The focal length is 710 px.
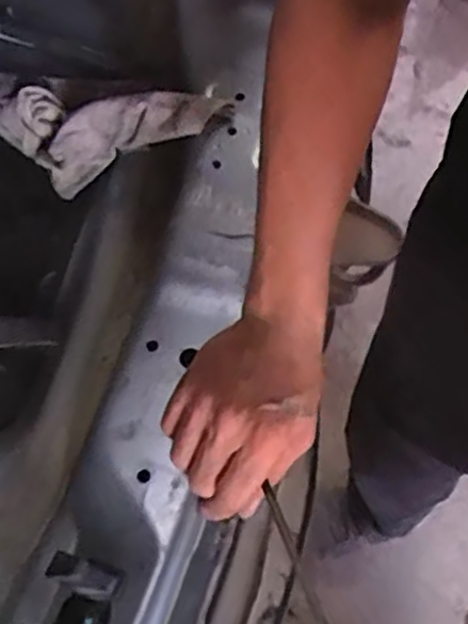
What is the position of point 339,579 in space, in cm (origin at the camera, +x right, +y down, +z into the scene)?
(17.2, 43.1, 119.2)

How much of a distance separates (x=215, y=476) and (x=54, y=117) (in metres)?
0.390

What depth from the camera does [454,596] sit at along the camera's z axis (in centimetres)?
121.6

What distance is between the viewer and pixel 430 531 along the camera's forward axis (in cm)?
123.6

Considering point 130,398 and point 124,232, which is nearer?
point 130,398

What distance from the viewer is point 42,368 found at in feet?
1.855

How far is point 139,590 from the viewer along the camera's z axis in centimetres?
46.5

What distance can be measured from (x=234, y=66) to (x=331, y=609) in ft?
2.950

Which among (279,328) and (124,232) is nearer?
(279,328)

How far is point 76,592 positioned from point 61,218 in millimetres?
329

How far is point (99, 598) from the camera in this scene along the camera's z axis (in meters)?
0.464

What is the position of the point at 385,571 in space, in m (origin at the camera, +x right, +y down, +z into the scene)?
(0.252, 0.426, 1.212)

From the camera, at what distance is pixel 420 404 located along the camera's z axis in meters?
0.604

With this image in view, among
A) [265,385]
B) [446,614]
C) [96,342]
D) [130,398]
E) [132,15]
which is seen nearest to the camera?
[265,385]

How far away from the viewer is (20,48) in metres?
0.707

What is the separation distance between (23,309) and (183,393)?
200mm

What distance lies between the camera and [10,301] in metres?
0.602

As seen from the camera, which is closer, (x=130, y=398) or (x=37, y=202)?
(x=130, y=398)

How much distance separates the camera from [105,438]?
50.3 centimetres

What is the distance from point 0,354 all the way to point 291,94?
311 millimetres

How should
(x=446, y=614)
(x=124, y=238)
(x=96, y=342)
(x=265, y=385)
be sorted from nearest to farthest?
(x=265, y=385), (x=96, y=342), (x=124, y=238), (x=446, y=614)

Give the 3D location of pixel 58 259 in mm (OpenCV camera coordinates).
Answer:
(-156, -47, 632)

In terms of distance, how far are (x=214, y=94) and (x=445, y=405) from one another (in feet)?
1.085
